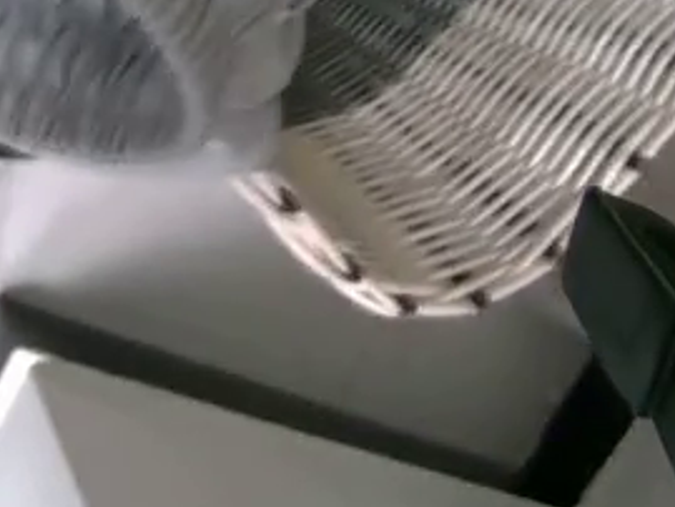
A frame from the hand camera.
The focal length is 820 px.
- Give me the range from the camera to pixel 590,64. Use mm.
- 341 mm
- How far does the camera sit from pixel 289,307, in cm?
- 86.3 cm
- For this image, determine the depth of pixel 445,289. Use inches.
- 12.5 in
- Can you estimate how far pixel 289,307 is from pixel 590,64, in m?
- 0.559 m
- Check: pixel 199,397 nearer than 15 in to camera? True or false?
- false
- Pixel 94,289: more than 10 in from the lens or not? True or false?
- true
